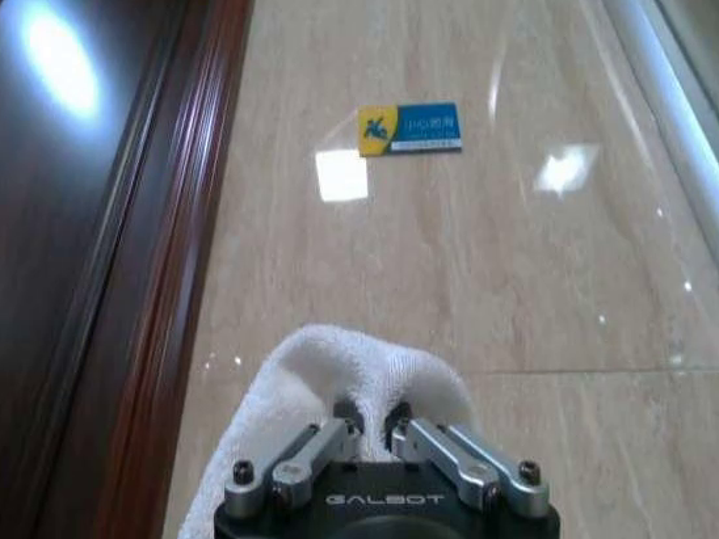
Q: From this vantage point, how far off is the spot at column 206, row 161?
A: roughly 48.8 cm
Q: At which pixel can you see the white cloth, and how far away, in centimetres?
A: column 352, row 374, 21.0 cm
